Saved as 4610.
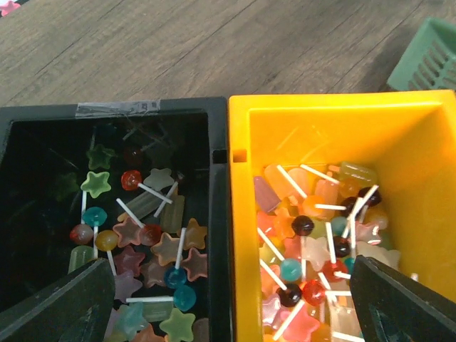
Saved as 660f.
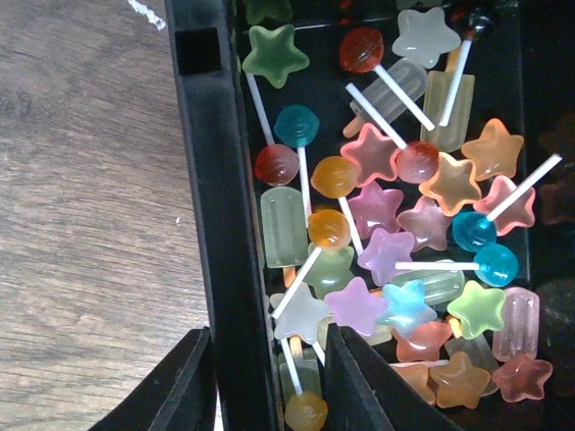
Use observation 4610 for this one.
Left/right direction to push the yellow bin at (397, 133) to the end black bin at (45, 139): left.
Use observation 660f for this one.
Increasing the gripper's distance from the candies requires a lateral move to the left.
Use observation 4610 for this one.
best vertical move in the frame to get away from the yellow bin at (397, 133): down
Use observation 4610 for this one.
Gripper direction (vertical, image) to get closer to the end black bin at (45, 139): up.
